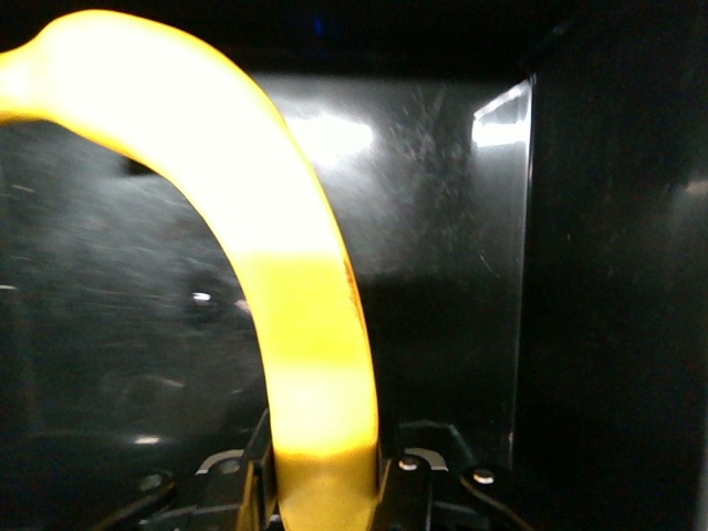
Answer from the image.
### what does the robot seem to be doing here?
It seems to be gripping a piece of fruit inside a dark, shiny enclosure.

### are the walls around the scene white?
No, they're black or very dark.

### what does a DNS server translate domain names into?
IP addresses

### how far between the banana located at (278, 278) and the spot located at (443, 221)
~4.1 inches

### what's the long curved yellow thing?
It looks like a banana, partly washed out by bright light.

